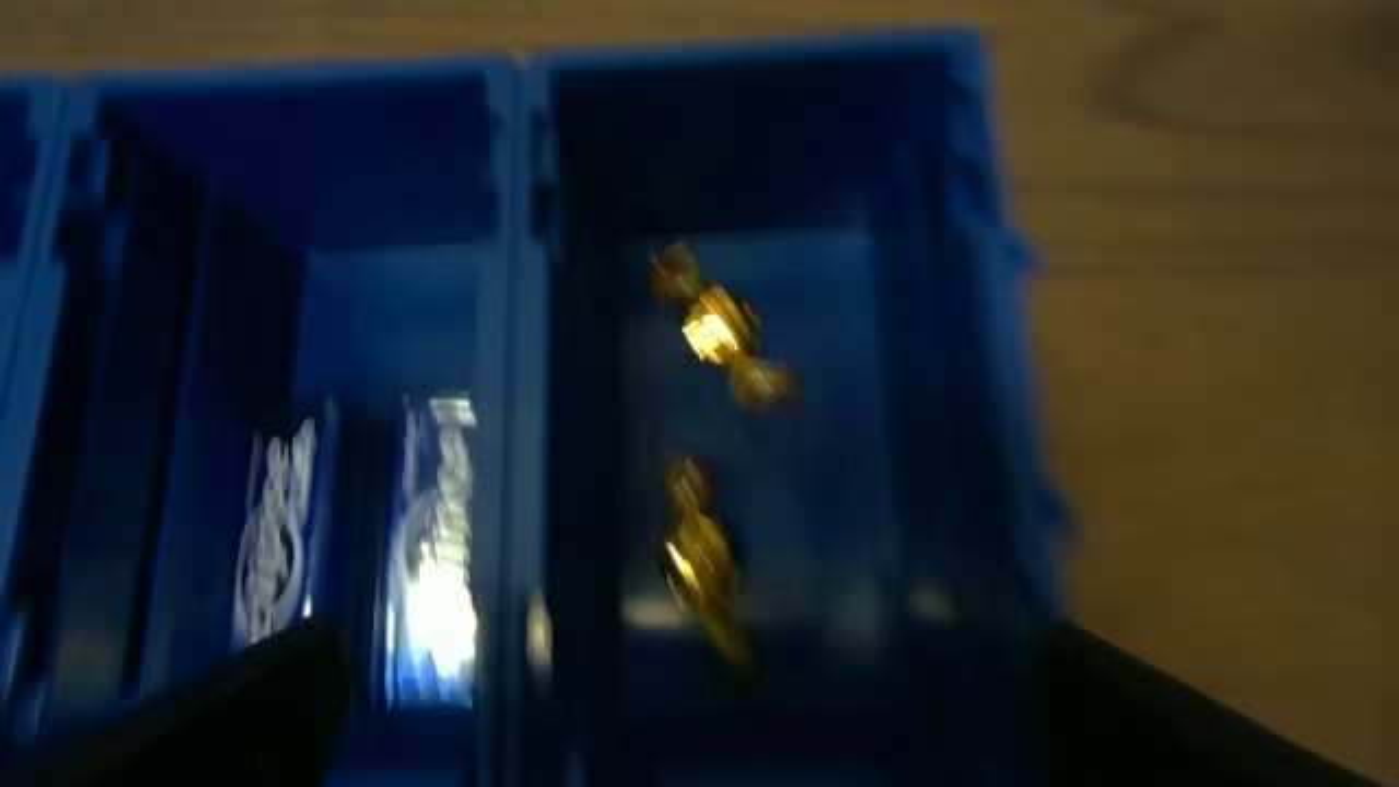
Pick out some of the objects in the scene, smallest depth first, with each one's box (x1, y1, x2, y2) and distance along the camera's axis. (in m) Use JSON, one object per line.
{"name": "blue and white packet", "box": [232, 400, 339, 651], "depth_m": 0.179}
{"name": "blue and white packet", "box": [383, 396, 477, 708], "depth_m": 0.180}
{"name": "blue plastic bin", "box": [9, 59, 514, 730], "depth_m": 0.194}
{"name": "gold wrapped candy", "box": [658, 457, 754, 671], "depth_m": 0.195}
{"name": "blue plastic bin", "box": [503, 33, 1054, 785], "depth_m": 0.203}
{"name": "gold wrapped candy", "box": [651, 243, 798, 409], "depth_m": 0.209}

